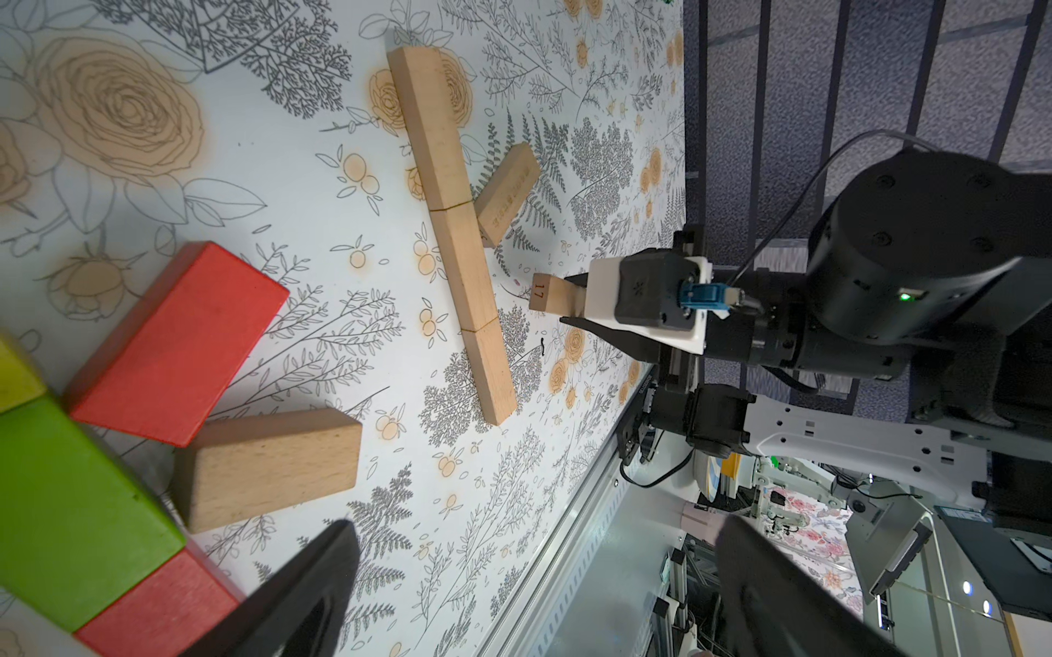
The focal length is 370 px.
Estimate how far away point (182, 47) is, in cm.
13.1
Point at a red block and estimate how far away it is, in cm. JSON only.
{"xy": [148, 388], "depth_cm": 11.3}
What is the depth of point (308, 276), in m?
0.17
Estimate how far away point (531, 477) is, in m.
0.34
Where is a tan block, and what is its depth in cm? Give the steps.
Location: (257, 464)
Opposite edges: (253, 416), (280, 508)
Apparent span = √((280 - 253)² + (508 - 416)²) = 96 px
True span ≈ 3.7 cm
Distance = focal length × true span / apparent span = 370 × 3.7 / 96 = 14.3 cm
